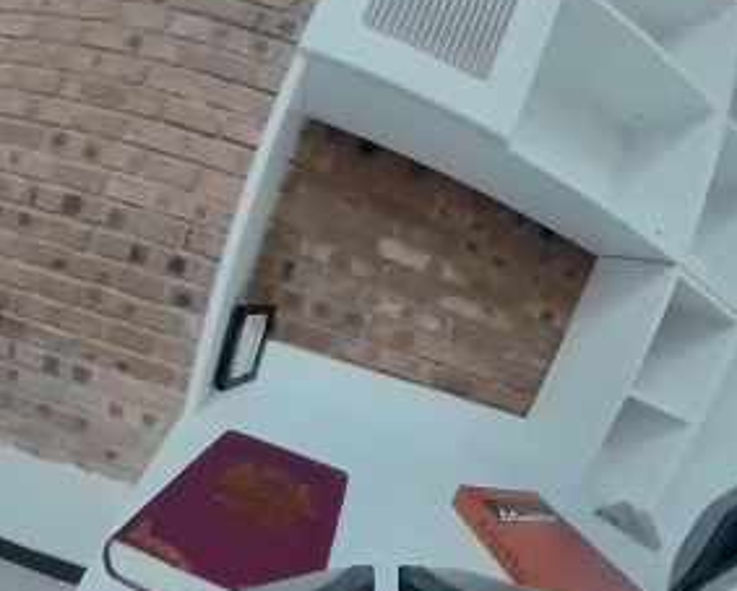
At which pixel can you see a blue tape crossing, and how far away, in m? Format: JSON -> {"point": null, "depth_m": null}
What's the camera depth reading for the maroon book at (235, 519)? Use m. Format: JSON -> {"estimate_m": 0.285}
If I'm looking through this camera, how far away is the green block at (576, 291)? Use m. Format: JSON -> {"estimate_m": null}
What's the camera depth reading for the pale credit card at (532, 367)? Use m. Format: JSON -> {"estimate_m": null}
